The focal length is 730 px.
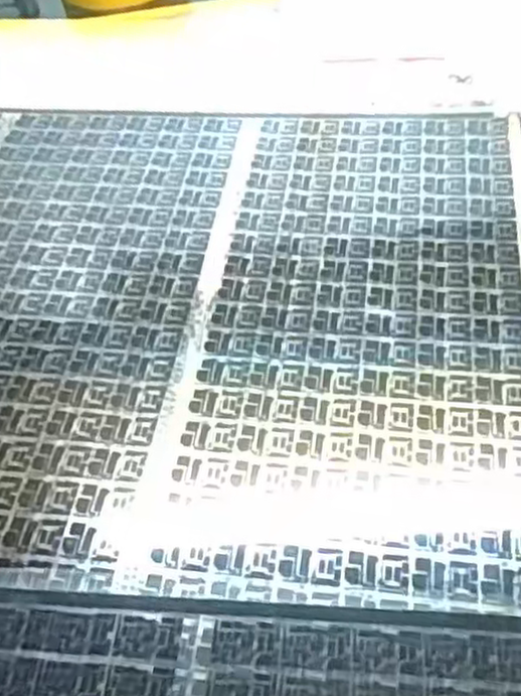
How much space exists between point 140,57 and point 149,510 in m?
0.337

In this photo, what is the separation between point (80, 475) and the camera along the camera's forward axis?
0.272 m

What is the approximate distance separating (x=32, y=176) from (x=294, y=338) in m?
0.180

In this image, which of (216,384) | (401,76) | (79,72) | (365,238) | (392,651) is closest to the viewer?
(392,651)

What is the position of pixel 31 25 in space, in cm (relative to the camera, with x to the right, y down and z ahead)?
(-16.9, -23.8, 54.3)

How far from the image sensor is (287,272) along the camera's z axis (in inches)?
12.86

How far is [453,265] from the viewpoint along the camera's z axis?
0.319m

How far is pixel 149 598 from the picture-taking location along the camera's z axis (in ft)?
0.792

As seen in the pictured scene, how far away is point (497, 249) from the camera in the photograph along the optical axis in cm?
32.3

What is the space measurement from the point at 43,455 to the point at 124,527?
0.149 ft

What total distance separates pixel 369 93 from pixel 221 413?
0.224 metres

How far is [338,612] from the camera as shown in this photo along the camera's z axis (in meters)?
0.232

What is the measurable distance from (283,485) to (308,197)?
0.157m

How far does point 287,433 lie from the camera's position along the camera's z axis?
0.274 meters

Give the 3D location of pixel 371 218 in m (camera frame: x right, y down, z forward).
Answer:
(0.053, -0.062, 0.343)

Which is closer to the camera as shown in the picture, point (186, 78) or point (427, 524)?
point (427, 524)

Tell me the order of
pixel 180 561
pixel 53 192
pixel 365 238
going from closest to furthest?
pixel 180 561, pixel 365 238, pixel 53 192

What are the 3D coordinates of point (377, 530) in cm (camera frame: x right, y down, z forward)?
(4.0, 6.2, 24.7)

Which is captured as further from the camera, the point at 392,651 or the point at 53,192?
the point at 53,192

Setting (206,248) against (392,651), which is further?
(206,248)

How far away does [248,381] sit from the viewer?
0.291m

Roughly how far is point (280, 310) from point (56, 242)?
0.118m

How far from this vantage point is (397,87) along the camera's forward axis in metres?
0.408
